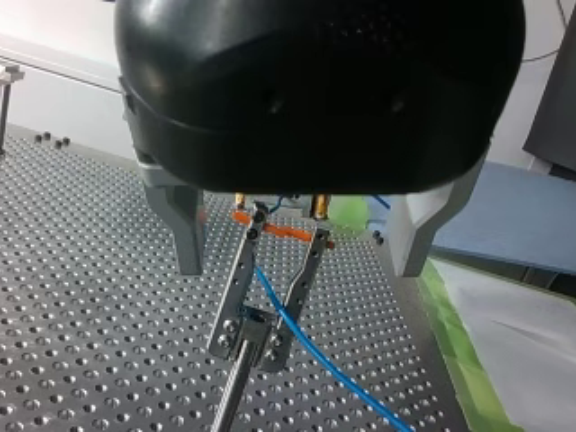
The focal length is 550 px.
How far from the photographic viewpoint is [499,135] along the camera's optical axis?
4.905 ft

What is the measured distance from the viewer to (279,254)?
0.649 meters

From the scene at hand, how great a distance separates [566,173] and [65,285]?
1299 mm

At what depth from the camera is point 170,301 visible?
0.458 m

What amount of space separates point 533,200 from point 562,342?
53.5 cm

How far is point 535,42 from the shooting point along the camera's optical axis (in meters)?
1.427

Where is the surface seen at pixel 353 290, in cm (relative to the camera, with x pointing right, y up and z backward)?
(7.3, -8.3, -61.2)

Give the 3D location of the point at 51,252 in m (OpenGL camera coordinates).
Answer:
(-0.211, -0.033, -0.478)

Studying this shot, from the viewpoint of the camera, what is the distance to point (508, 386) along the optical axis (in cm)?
51.3

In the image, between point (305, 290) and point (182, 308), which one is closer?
point (305, 290)

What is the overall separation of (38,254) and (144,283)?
0.095 m

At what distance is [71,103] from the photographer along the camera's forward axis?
126.7cm

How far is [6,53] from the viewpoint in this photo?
123.1 cm

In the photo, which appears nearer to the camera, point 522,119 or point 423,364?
point 423,364

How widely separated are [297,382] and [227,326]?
20.9 cm

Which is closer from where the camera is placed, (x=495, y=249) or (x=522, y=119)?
(x=495, y=249)

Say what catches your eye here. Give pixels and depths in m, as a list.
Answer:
- post (231, 400): 0.223 m

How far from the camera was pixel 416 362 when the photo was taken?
49.4cm
